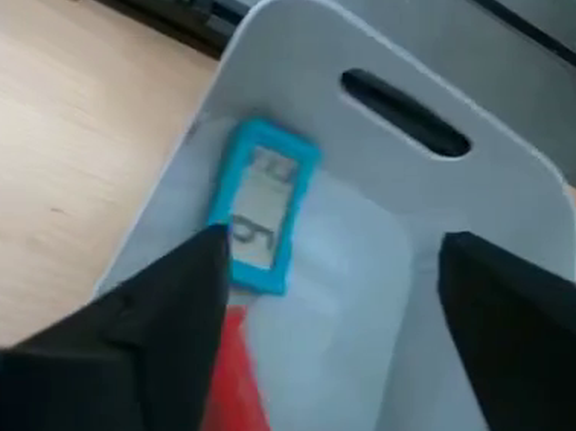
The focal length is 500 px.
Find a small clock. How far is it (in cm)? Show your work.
Location: (268, 163)
Edges: (238, 284), (279, 128)
Size in the image = √((279 − 238)² + (284 − 128)²) = 161 px
Actual size ≈ 6.2 cm
Distance = focal length × actual size / size in the image = 500 × 6.2 / 161 = 19.3 cm
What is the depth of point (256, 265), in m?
0.188
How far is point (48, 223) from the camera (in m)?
0.171
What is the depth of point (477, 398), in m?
0.088
